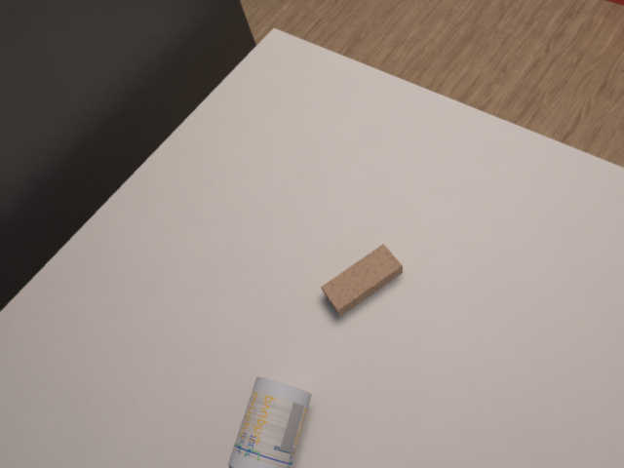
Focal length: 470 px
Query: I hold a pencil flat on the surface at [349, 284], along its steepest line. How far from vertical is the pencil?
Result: Roughly 90°.
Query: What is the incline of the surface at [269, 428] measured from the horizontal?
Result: Roughly 13°.
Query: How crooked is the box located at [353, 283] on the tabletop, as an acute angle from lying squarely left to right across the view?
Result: Roughly 33°.
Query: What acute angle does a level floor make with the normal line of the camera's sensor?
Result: Roughly 61°.
